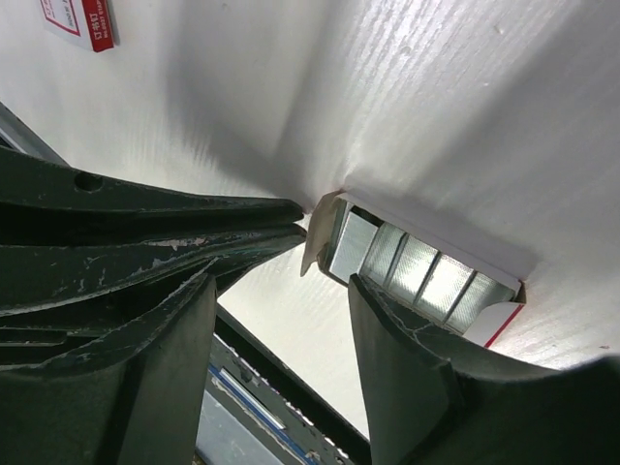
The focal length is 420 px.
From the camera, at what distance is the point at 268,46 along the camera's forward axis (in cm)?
13.9

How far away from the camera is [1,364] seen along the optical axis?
5.14 inches

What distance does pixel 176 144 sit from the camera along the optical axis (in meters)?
0.202

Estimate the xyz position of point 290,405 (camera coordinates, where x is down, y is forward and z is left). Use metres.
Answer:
(0.126, 0.303, 0.015)

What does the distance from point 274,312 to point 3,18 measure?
9.16 inches

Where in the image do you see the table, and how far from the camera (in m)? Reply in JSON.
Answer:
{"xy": [507, 116], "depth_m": 0.110}

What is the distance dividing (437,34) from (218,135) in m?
0.103

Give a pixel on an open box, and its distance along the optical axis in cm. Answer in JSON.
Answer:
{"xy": [497, 325], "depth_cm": 14.9}

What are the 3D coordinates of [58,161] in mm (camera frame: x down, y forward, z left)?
(-54, 307, 192)

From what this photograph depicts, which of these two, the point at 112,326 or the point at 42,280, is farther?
the point at 112,326

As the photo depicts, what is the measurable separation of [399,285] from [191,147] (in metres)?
0.114

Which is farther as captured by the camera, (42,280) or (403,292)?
(403,292)

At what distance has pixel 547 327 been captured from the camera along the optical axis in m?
0.140

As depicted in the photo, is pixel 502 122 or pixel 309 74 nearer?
pixel 502 122

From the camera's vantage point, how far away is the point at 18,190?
4.91 inches

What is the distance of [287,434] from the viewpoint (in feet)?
1.120

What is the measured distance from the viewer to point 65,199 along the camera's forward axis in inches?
5.23

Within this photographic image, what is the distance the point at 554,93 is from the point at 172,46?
0.136m

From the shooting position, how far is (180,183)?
220 millimetres
